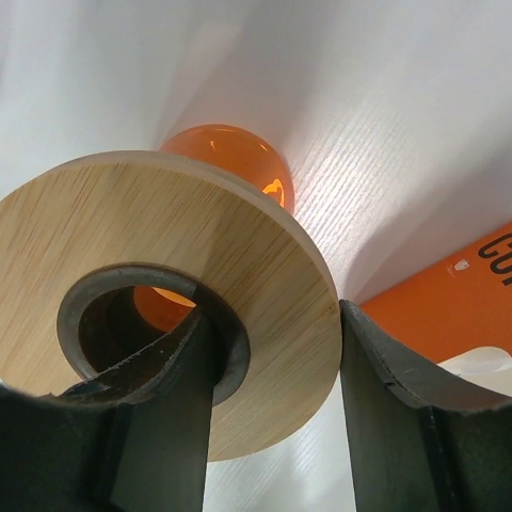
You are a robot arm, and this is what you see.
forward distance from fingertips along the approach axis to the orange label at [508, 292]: 3.8cm
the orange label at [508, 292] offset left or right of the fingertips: right 11.6cm
